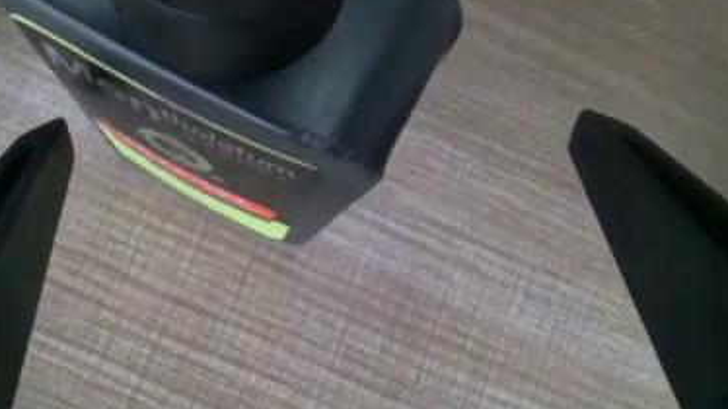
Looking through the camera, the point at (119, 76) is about 9 cm away.
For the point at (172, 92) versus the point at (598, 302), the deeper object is the point at (598, 302).
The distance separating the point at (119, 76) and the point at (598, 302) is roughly 16 cm.
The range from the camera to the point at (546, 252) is 20 cm.
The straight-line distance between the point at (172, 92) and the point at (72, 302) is 10 cm.
